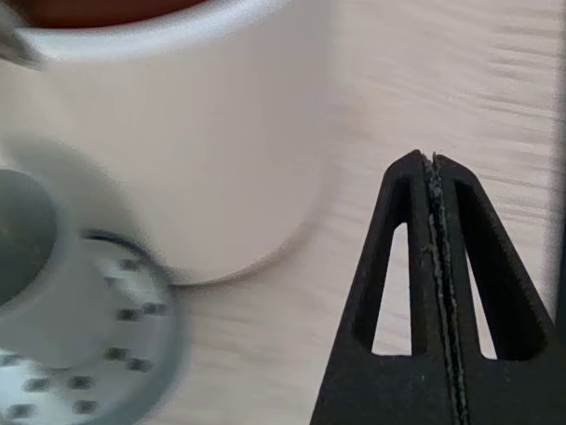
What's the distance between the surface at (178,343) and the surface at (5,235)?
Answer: 120mm
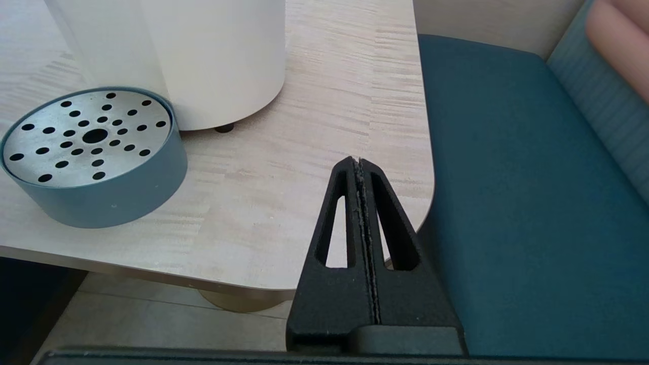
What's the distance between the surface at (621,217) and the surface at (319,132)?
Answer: 719mm
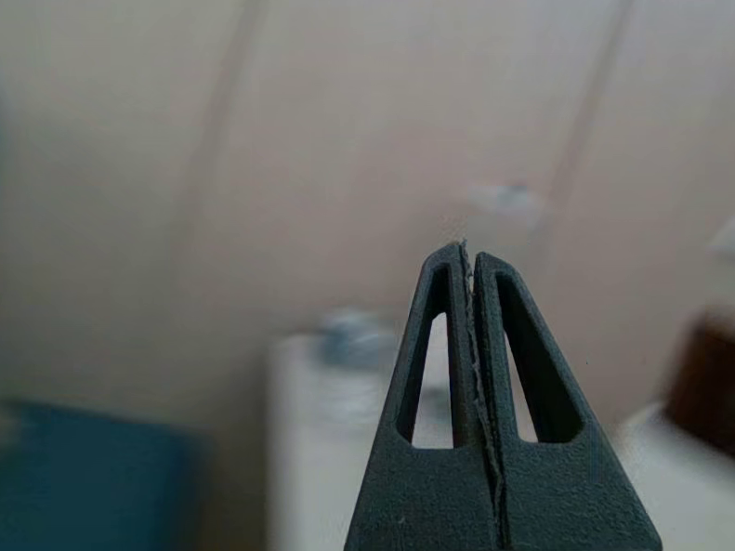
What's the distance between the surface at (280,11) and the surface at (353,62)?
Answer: 192mm
